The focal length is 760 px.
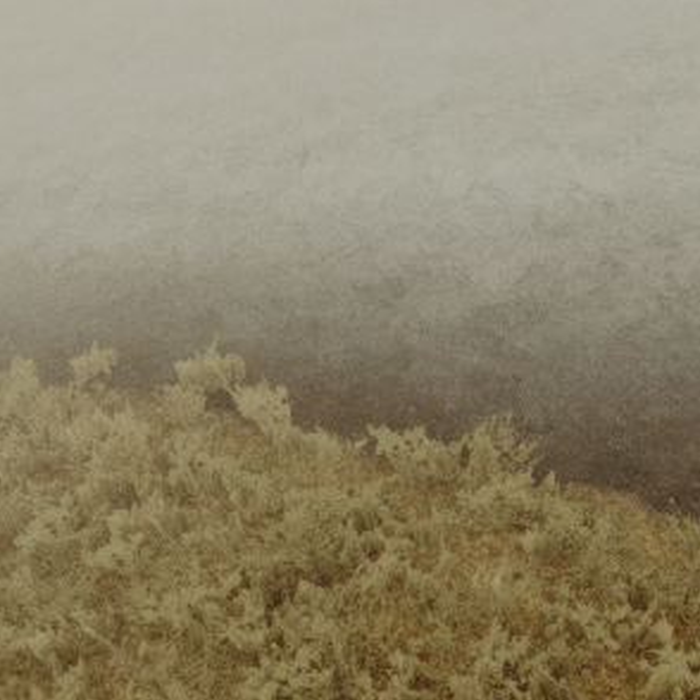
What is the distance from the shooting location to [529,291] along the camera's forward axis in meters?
7.86

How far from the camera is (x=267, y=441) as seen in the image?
22.3 ft

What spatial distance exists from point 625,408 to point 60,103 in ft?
37.8

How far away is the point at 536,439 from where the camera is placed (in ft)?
21.0

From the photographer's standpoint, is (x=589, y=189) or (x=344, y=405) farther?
(x=589, y=189)

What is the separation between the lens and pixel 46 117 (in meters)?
13.2

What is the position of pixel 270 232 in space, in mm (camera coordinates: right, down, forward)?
(-978, -1502, 9416)

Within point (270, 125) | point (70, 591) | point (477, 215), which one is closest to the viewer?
point (70, 591)

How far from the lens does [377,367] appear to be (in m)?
7.31

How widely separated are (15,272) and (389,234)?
15.2ft

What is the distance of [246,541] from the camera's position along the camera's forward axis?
606 centimetres

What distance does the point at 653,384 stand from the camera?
6657 millimetres

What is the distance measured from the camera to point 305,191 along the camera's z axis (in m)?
10.1

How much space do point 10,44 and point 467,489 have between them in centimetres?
1581

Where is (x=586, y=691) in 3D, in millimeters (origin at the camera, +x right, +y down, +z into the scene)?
(1479, 2091, 4881)

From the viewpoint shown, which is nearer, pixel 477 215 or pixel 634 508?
pixel 634 508

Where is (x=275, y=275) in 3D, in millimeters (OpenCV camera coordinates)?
(-844, -894, 8705)

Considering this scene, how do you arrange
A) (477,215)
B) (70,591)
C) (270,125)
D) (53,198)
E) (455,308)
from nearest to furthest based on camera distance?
(70,591)
(455,308)
(477,215)
(53,198)
(270,125)

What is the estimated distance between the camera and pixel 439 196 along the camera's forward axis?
9.54 m

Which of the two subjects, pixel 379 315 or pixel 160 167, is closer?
pixel 379 315

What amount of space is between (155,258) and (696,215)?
6.39m

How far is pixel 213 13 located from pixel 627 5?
8825 millimetres

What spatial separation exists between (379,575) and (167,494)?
210 centimetres
